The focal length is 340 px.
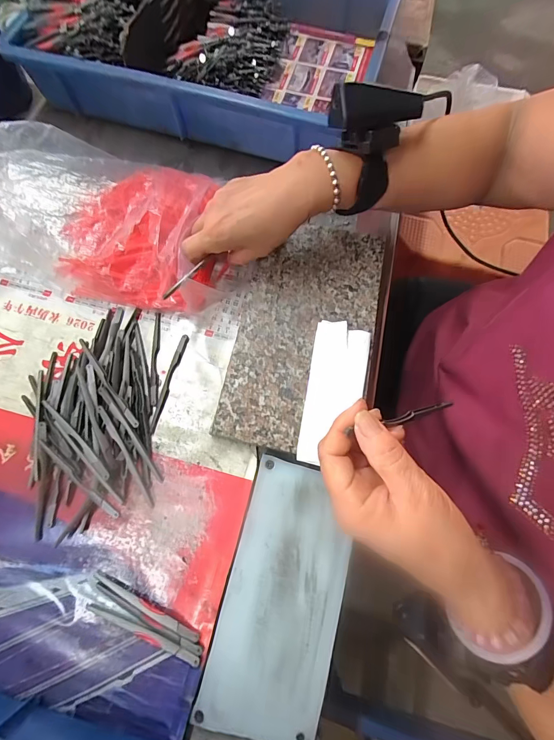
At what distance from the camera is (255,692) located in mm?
274

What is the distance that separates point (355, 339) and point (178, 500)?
0.22 meters

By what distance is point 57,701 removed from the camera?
27.6cm

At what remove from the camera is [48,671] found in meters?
0.28

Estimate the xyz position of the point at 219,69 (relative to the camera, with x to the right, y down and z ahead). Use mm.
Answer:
(-71, -365, 401)

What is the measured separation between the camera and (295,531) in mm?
306

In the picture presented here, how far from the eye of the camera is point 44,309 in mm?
374

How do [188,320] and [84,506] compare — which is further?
[188,320]

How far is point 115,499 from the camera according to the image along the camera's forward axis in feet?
1.01

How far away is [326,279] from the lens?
35.5 cm

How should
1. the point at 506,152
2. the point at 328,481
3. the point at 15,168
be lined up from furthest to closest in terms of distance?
the point at 15,168 > the point at 506,152 > the point at 328,481

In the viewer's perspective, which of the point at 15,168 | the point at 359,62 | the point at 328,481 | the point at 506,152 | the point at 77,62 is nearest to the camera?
the point at 328,481

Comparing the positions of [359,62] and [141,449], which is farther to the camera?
[359,62]

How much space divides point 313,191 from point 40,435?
331mm

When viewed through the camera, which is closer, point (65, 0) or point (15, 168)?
point (15, 168)

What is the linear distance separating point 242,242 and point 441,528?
0.27m

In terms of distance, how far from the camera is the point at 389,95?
259mm

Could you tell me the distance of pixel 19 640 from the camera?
0.942ft

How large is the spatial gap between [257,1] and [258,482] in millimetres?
635

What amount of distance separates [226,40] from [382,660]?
1004 millimetres

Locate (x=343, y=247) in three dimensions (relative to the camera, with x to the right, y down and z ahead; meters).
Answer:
(0.070, -0.133, 0.366)

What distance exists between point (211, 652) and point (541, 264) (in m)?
0.40

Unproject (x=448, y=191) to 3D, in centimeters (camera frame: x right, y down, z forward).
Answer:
(15.8, -16.7, 31.4)
